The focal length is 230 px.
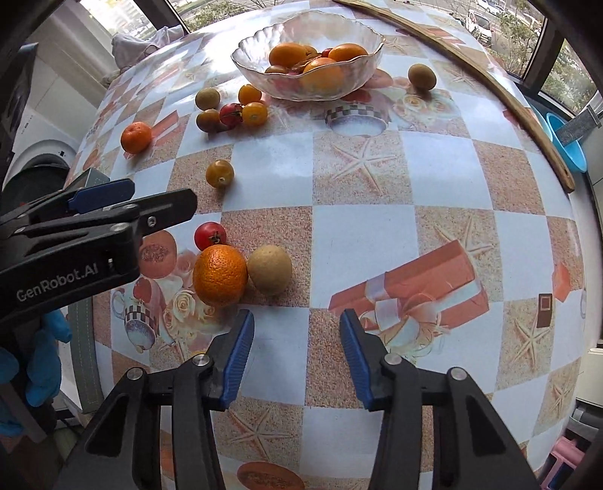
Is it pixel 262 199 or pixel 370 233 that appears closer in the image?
pixel 370 233

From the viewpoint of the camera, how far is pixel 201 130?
187 mm

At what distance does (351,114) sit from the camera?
15.5 centimetres

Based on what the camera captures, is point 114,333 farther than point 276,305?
Yes

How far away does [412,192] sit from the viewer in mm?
133

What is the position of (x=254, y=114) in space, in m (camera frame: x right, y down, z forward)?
(-0.033, -0.113, 0.157)

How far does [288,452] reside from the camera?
117mm

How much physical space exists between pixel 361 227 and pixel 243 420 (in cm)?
15.2

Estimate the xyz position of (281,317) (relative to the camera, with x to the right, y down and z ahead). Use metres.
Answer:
(-0.009, 0.036, 0.137)

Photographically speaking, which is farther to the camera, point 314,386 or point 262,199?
point 262,199

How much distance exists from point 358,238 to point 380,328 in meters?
0.055

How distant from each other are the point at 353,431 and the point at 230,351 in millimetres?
100

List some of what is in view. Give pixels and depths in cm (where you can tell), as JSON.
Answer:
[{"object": "wooden strip", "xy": [490, 87]}, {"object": "glass bowl", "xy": [362, 53]}, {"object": "washing machine", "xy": [38, 166]}, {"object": "blue basin", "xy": [573, 154]}, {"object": "red tomato", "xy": [210, 235], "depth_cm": 13.8}, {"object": "tan round fruit", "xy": [270, 270], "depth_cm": 12.1}]

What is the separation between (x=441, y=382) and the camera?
2.46 inches

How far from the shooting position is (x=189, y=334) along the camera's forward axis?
0.149 m

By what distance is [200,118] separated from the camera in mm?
166

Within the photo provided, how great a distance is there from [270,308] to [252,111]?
0.490 ft

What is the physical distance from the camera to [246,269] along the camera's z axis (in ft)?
0.425
